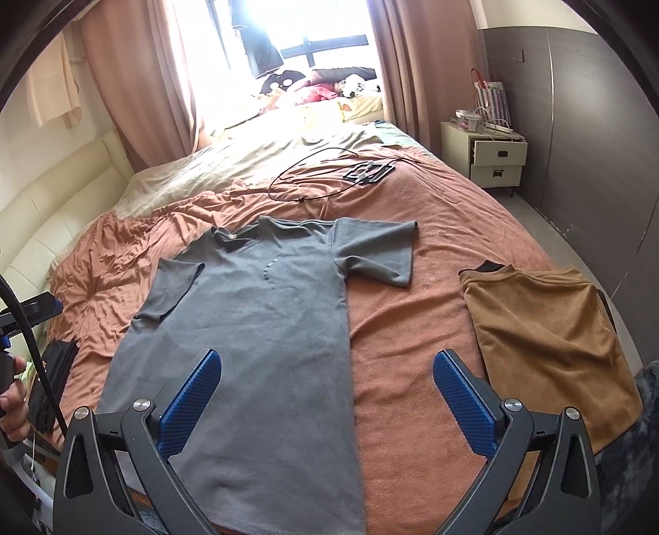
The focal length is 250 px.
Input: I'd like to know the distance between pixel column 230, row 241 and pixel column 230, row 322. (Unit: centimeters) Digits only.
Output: 24.9
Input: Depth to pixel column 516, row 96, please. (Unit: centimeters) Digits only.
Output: 94.0
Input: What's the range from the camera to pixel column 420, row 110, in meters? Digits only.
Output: 1.253
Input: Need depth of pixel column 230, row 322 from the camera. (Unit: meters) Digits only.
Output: 0.426
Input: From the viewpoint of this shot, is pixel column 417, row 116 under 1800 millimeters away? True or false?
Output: True.
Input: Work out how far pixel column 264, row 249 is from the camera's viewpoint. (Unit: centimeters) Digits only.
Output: 55.9
